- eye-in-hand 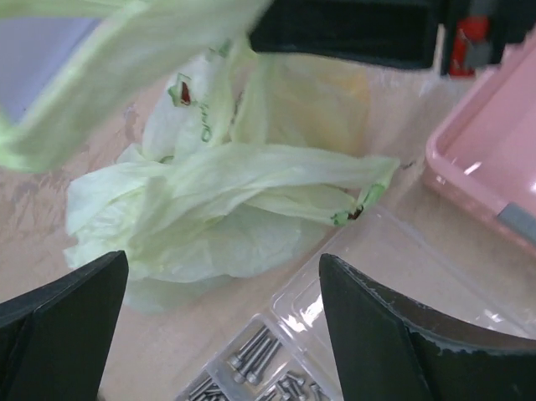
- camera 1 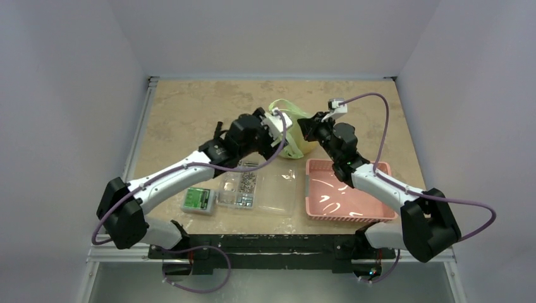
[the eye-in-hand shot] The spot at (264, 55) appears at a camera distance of 18.2 cm.
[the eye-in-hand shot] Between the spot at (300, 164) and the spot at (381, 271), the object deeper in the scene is the spot at (381, 271).
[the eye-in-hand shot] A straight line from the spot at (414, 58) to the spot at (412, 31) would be 1.0 cm long.
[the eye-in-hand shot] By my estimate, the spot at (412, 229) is 32.8 cm from the camera.
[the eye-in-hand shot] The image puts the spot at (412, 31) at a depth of 13.5 cm.
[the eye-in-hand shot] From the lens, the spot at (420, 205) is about 33.2 cm away.
